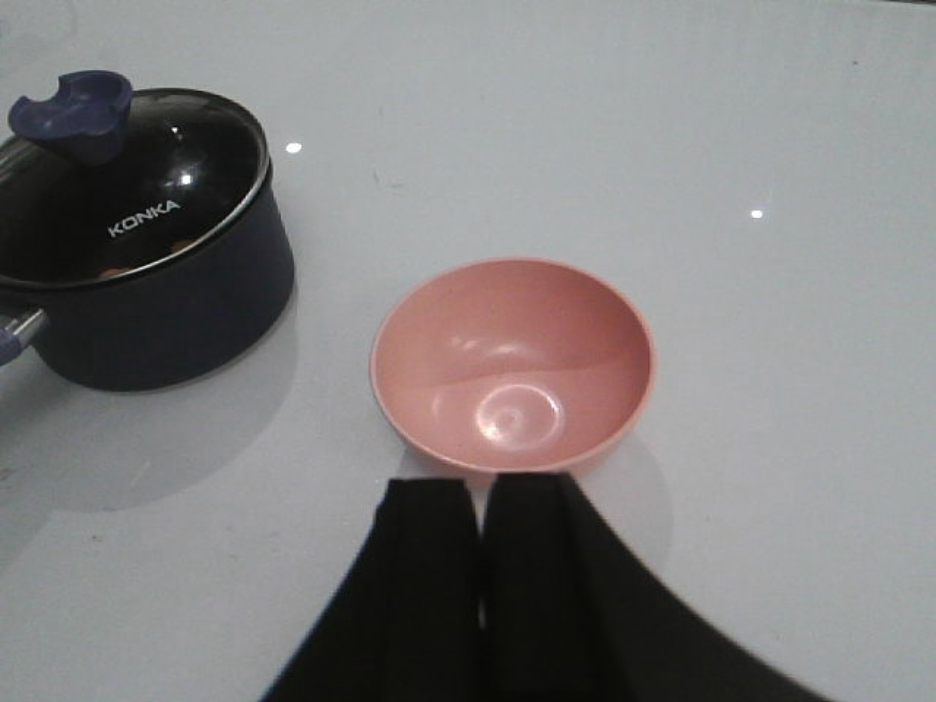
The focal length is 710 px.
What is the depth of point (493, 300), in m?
0.402
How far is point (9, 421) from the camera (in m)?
0.423
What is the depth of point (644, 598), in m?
0.082
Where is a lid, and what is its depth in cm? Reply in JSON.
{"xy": [122, 179], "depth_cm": 40.8}
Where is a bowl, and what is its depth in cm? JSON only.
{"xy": [512, 364], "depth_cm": 40.6}
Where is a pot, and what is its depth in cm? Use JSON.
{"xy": [148, 256], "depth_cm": 37.7}
